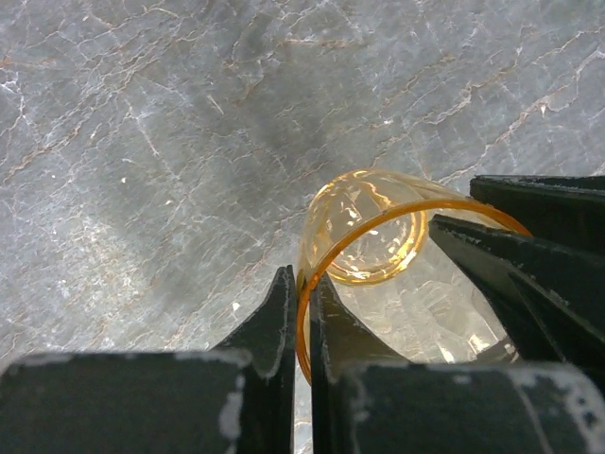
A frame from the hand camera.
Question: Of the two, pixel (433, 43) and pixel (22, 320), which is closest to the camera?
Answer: Pixel (22, 320)

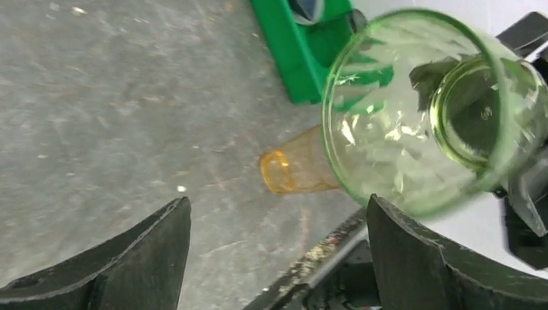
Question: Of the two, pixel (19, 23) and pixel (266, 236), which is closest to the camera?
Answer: Pixel (19, 23)

